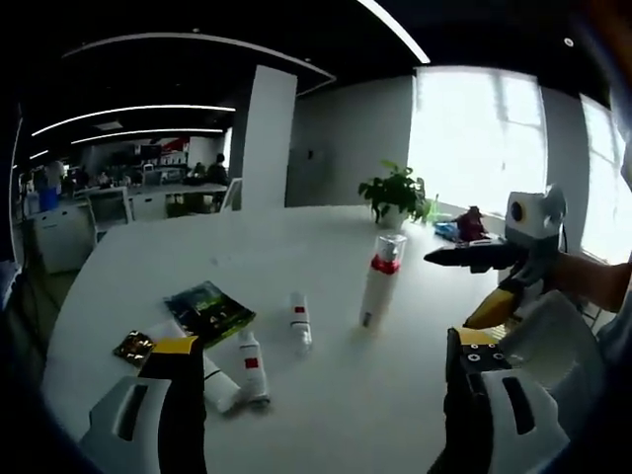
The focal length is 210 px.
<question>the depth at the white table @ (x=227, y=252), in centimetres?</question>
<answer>56.3 centimetres</answer>
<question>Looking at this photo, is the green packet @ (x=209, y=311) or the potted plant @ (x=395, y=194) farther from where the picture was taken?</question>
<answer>the potted plant</answer>
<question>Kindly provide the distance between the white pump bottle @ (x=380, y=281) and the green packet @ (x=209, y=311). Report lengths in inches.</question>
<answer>11.2 inches</answer>
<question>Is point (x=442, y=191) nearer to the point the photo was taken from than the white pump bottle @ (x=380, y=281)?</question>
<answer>no</answer>
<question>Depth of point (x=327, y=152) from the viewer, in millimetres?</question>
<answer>3229 millimetres</answer>
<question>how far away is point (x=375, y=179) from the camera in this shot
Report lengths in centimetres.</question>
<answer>102.0 centimetres</answer>
